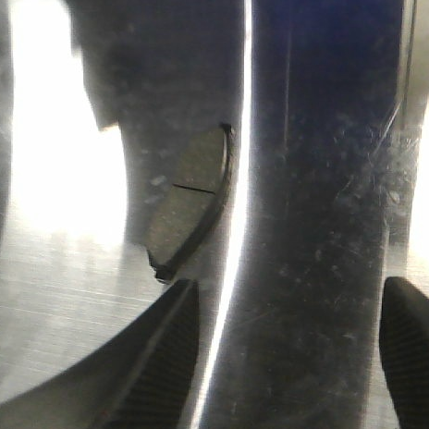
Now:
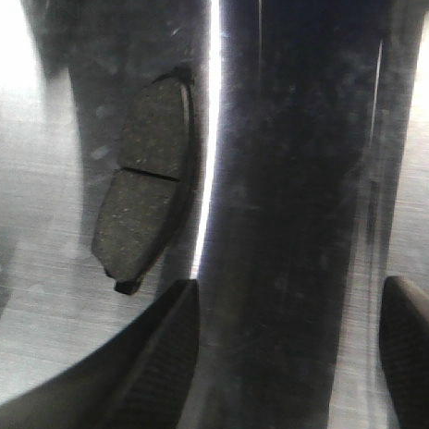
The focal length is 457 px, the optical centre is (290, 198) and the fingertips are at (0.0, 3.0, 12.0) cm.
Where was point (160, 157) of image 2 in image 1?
[203, 177]
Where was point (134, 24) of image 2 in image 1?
[195, 99]
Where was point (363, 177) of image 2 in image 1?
[351, 194]
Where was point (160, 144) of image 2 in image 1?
[204, 168]
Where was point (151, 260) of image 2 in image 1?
[186, 253]
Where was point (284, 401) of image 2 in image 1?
[282, 367]
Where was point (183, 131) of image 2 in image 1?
[222, 162]
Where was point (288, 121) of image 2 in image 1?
[297, 158]
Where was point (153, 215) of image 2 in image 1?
[192, 217]
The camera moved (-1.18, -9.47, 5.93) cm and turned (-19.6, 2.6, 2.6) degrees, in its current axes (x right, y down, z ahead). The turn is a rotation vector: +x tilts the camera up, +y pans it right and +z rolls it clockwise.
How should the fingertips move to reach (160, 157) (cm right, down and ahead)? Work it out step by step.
Same point in image 1: (203, 177)
Lens distortion: small
Without the rotation = (203, 177) rotated by (19.6, -2.6, -2.6) degrees = (169, 15)
Parallax in y = 15 - 157 = -142 px
Pixels from centre = 15 - 198 = -183 px
Depth = (focal length * move down - pixels from centre * move ahead) / parallax = (457 * (-9.47) - (-183) * 5.93) / (-142) = (-4327.79 - (-1085.19)) / (-142) = -3242.6 / (-142) = 22.8 cm
Right of the camera = (x - centre x) * depth / focal length = (160 - 290) * 22.8 / 457 = -6.5 cm
Down from the camera = (y - centre y) * depth / focal length = (157 - 198) * 22.8 / 457 = -2.0 cm
From the fingertips = (right, down, depth) - fingertips = (-6.5, -2.0, 22.8) - (0.0, 3.0, 12.0) = (-6.5, -5.0, 10.8) cm
Between the fingers? no
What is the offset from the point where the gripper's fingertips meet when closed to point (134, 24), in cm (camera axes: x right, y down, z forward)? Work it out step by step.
Same point in image 1: (195, 99)
Lens distortion: small
Without the rotation = (195, 99) rotated by (19.6, -2.6, -2.6) degrees = (148, -82)
Parallax in y = -82 - 24 = -106 px
Pixels from centre = -82 - 198 = -280 px
Depth = (focal length * move down - pixels from centre * move ahead) / parallax = (457 * (-9.47) - (-280) * 5.93) / (-106) = (-4327.79 - (-1660.4)) / (-106) = -2667.39 / (-106) = 25.2 cm
Right of the camera = (x - centre x) * depth / focal length = (134 - 290) * 25.2 / 457 = -8.6 cm
Down from the camera = (y - centre y) * depth / focal length = (24 - 198) * 25.2 / 457 = -9.6 cm
From the fingertips = (right, down, depth) - fingertips = (-8.6, -9.6, 25.2) - (0.0, 3.0, 12.0) = (-8.6, -12.6, 13.2) cm
Between the fingers? no
